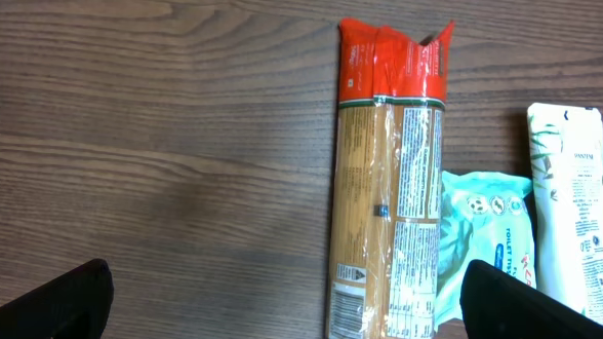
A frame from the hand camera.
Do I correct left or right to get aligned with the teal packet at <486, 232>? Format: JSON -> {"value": "right"}
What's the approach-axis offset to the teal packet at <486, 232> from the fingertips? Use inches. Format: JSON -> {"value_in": 4.9}
